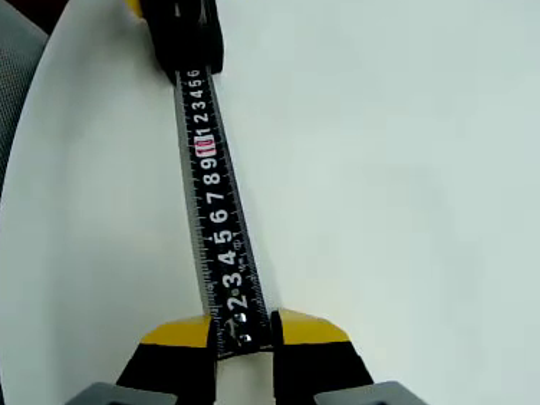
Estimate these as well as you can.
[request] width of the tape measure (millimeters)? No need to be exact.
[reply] 25
